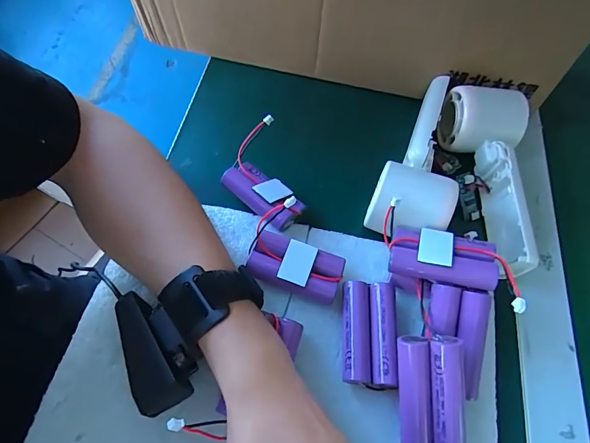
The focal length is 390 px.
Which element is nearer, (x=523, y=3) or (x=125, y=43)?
(x=523, y=3)

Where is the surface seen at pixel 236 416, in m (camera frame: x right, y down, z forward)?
(-0.028, 0.094, 0.187)

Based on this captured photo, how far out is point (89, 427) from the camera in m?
0.23

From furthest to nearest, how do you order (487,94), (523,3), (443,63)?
(443,63) → (487,94) → (523,3)

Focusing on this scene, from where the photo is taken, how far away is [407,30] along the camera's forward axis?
1.214 ft

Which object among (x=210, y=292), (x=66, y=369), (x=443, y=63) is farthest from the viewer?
(x=443, y=63)

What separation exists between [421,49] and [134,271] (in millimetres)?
331

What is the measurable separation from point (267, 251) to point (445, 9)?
10.10 inches

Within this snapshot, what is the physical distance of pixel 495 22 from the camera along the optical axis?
1.072ft

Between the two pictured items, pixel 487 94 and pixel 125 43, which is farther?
pixel 125 43

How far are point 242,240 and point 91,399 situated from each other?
5.59 inches

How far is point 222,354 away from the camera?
199 mm

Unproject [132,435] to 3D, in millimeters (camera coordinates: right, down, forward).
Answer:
(-99, 130, 234)

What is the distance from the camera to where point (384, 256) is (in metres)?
0.30

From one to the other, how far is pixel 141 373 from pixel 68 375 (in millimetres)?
61

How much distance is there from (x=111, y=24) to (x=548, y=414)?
5.801 feet

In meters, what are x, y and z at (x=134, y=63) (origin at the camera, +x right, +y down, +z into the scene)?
(-0.623, -0.614, 1.495)

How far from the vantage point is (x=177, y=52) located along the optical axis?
1.40 meters

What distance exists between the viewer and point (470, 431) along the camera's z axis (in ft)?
0.80

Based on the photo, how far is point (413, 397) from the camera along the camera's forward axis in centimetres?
23.5

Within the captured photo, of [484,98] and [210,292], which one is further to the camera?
[484,98]

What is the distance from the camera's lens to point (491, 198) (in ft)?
1.10

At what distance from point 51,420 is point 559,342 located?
347 mm
